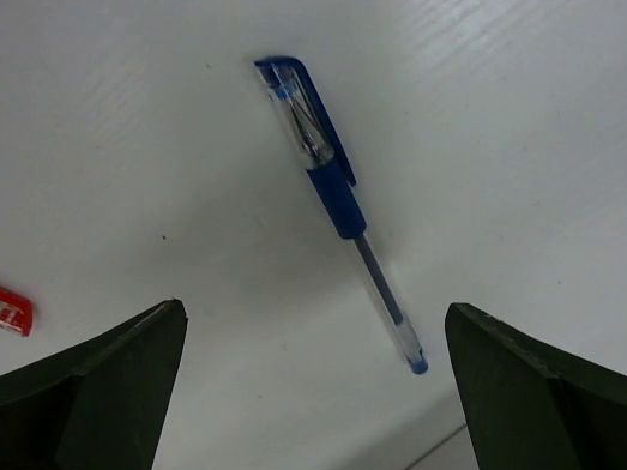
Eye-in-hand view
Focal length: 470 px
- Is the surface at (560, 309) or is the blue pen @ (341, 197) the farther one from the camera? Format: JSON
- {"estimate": "surface at (560, 309)"}
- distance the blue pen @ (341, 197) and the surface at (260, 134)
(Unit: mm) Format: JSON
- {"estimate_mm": 32}
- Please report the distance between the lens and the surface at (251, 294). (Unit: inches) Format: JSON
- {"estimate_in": 7.2}
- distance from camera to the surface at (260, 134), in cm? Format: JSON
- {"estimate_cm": 14.8}
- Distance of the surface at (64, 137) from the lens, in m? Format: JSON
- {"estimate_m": 0.144}
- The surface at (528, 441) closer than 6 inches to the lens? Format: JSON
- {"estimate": true}
